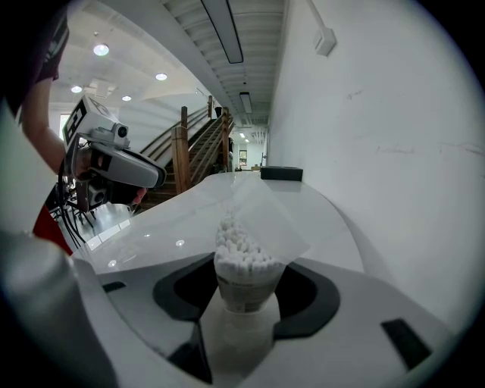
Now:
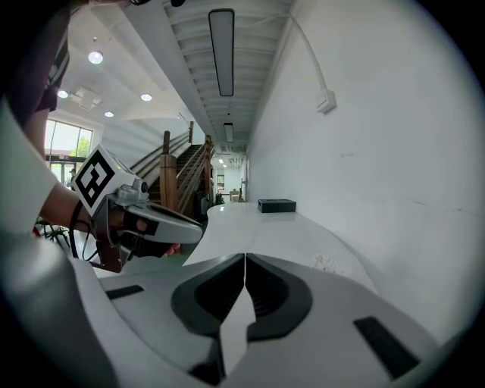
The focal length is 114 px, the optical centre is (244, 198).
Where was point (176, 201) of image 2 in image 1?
[188, 173]
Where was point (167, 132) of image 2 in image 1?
[184, 108]
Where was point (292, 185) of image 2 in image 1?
[300, 150]
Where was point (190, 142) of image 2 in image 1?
[210, 117]
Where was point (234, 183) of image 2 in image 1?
[257, 159]
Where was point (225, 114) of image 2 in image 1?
[241, 83]
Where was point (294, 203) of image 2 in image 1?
[300, 171]
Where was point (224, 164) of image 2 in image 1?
[246, 138]
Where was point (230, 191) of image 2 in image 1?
[252, 166]
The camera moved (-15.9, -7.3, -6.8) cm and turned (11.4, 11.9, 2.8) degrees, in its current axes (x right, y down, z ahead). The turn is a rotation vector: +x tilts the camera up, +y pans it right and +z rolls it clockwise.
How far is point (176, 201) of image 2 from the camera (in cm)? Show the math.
Match in image 1: (188, 173)
Lens distortion: too large to triangulate
Depth by eye ≈ 130.7 cm
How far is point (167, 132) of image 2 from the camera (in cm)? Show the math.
Match in image 1: (184, 108)
Lens distortion: too large to triangulate
Depth by eye ≈ 277.1 cm
